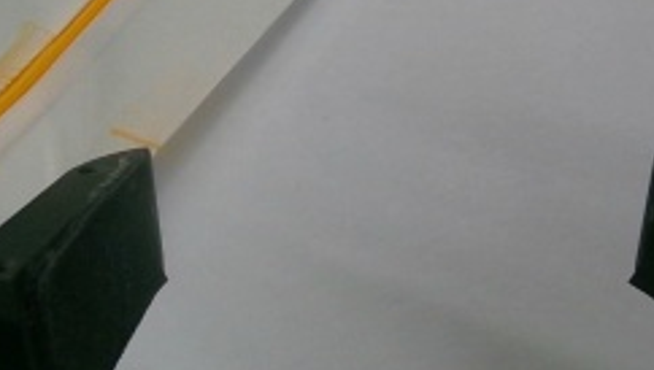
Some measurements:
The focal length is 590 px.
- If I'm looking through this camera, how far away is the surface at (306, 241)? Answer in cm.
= 16.9
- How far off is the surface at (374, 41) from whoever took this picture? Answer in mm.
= 206
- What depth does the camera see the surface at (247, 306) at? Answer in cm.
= 16.2
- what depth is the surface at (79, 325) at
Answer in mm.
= 73
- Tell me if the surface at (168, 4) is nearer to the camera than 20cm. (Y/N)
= N
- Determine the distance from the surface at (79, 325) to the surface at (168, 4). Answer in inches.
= 7.6
